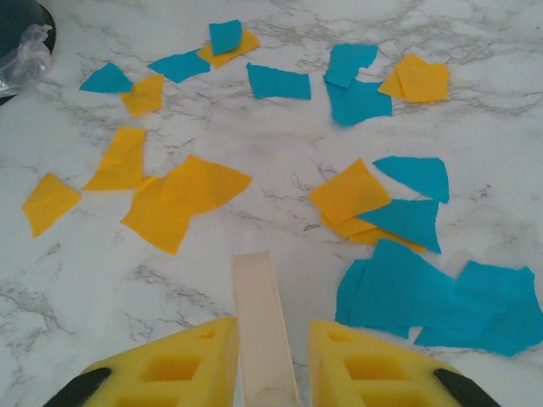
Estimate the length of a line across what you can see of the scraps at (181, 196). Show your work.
Real size ≈ 9.3 cm
Endpoints: (140, 235), (216, 164)
Apparent size = √((216 - 140)² + (235 - 164)²) = 104 px
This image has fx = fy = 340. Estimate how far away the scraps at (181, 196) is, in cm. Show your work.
Distance = focal length × real size / apparent size = 340 × 9.3 / 104 = 30.4 cm
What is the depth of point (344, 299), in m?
0.253
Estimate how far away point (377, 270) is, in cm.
25.8
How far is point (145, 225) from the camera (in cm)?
29.3
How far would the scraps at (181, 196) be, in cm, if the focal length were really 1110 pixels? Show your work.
Distance = focal length × real size / apparent size = 1110 × 9.3 / 104 = 99.3 cm
